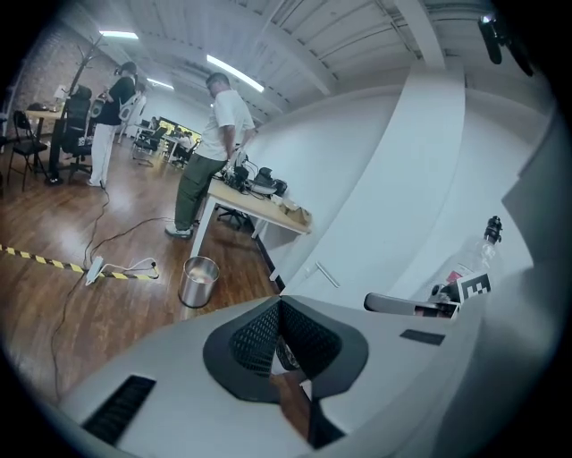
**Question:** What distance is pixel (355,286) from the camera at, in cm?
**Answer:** approximately 67.6 cm

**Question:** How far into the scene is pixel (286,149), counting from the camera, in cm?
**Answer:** approximately 240.3 cm

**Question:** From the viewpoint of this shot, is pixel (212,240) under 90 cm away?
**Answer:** no

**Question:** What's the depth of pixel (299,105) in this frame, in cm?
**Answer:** approximately 250.6 cm

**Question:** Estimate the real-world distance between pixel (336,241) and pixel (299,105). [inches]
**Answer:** approximately 131.0 in

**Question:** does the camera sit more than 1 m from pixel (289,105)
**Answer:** yes

